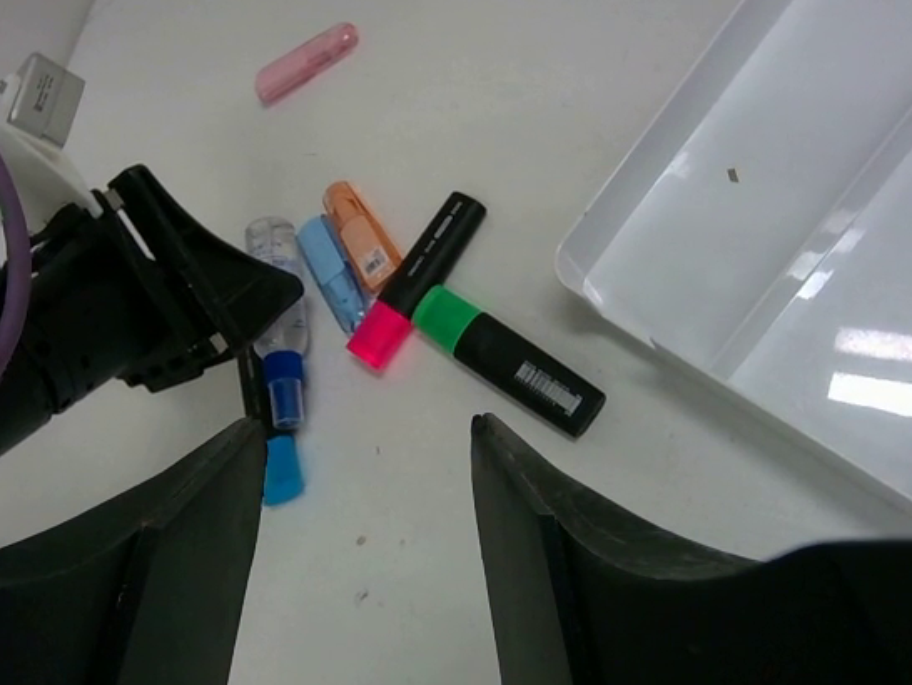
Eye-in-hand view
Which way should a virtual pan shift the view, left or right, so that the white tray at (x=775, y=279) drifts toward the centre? Right.
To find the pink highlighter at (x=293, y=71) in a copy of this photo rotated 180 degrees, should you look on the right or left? Right.
